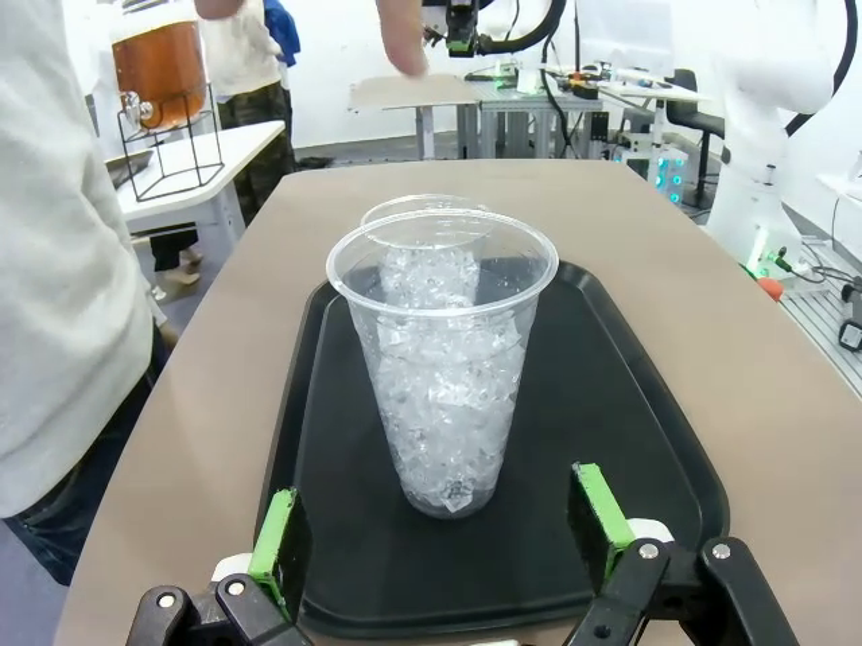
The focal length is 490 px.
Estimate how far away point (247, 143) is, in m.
0.97
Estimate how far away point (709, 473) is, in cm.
26.1
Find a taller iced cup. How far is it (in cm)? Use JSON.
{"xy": [445, 377], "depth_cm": 18.8}
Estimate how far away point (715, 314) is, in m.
0.42
